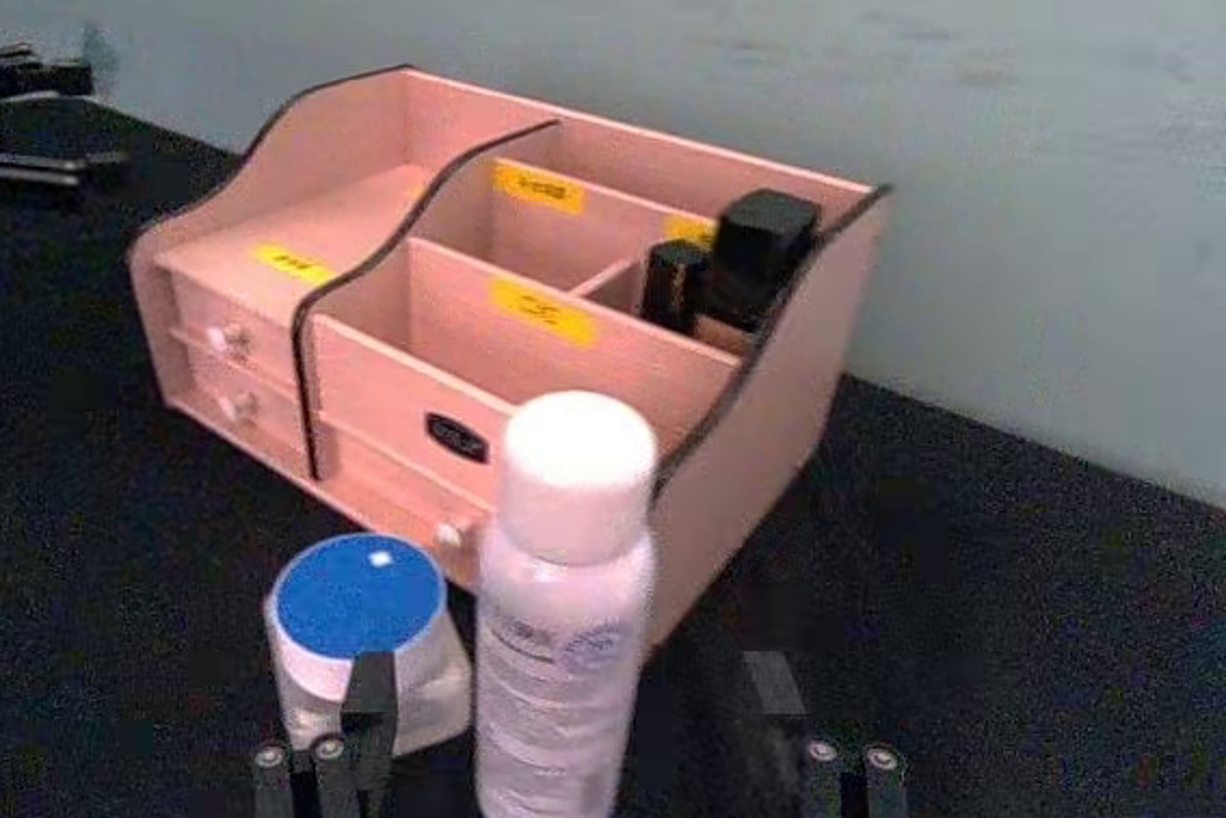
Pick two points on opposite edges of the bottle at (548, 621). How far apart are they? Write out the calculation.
True size: about 4.2 cm
Edge pixels: (476, 616), (644, 628)
Size in pixels = sqrt((644 - 476)^2 + (628 - 616)^2) = 168 px
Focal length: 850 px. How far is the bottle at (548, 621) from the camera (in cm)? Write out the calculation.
Depth = focal length * true size / size in pixels = 850 * 4.2 / 168 = 21.2 cm
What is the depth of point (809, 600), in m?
0.346
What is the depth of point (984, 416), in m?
0.466
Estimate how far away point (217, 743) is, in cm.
28.3
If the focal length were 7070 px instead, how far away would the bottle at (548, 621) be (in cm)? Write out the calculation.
Depth = focal length * true size / size in pixels = 7070 * 4.2 / 168 = 176.8 cm
